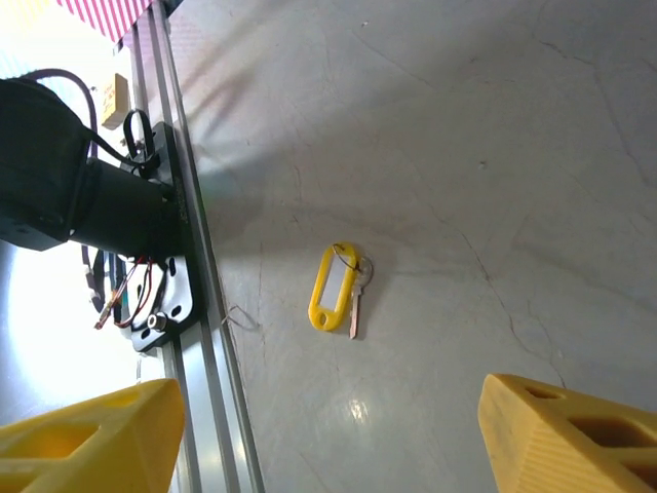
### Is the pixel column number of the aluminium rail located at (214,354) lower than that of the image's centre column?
Yes

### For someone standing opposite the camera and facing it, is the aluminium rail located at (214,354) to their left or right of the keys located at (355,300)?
Right

